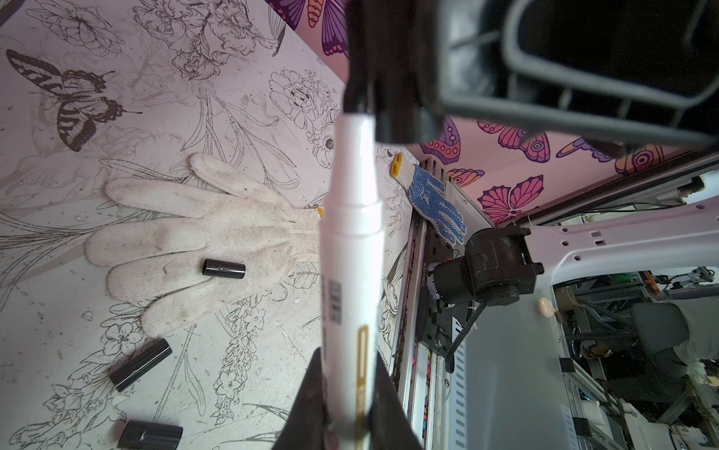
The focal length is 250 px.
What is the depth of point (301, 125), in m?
0.382
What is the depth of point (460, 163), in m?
0.610
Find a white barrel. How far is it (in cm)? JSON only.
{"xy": [352, 233], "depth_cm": 4.7}
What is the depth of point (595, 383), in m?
0.656
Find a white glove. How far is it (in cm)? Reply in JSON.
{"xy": [186, 233], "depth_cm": 22.7}
